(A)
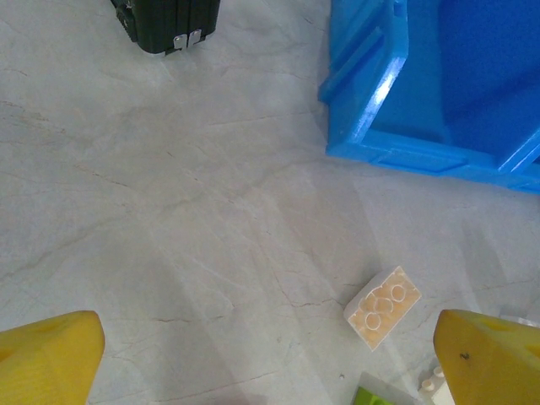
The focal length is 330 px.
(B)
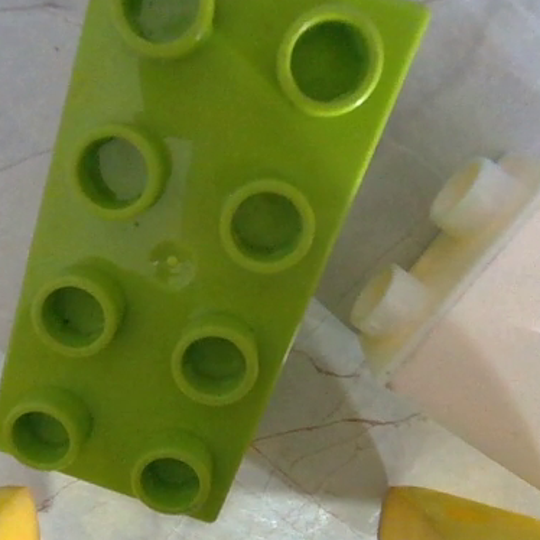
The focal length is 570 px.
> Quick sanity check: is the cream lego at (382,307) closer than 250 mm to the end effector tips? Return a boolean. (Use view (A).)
True
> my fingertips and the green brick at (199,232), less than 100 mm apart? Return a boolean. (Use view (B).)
True
